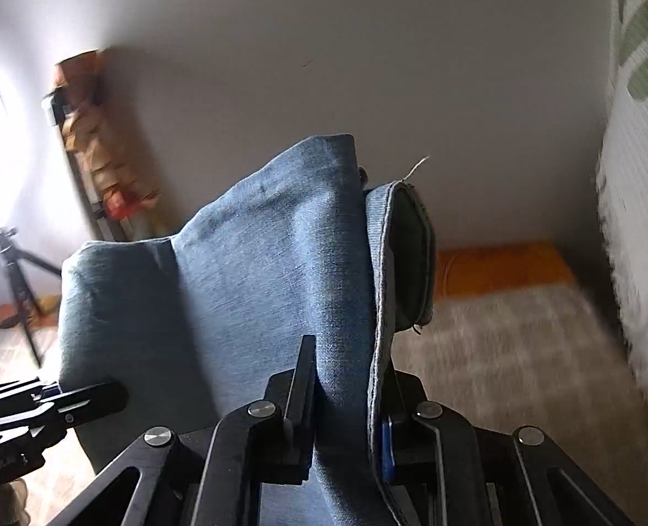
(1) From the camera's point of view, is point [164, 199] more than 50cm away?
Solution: No
